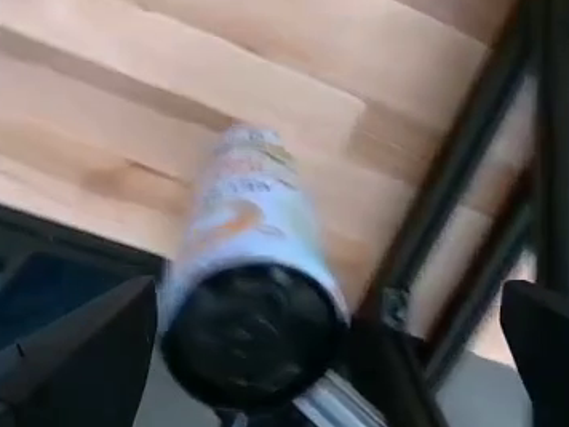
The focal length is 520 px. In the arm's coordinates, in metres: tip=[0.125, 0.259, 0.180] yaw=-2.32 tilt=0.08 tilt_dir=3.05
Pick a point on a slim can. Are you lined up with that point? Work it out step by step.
Slim can: at (248, 267)
Going straight down, the gripper lands at: (293, 97)
Gap right in the image: about -0.021 m
Gap up in the image: about -0.011 m
Image right, in the arm's axes = (cos(yaw), sin(yaw)) = (cos(-2.32), sin(-2.32)) = (-0.681, -0.732)
Image up, in the arm's axes = (-sin(yaw), cos(yaw)) = (0.732, -0.681)
Move = gap right * image right + gap up * image up = -0.021 * (-0.681, -0.732) + (-0.011) * (0.732, -0.681) = (0.006, 0.023) m
New position = tip + move = (0.125, 0.259) + (0.006, 0.023) = (0.131, 0.282) m
Distance to move = sqrt(0.006^2 + 0.023^2) = 0.024 m
Lined up (within 0.02 m)? 0.024 >= 0.02, so no
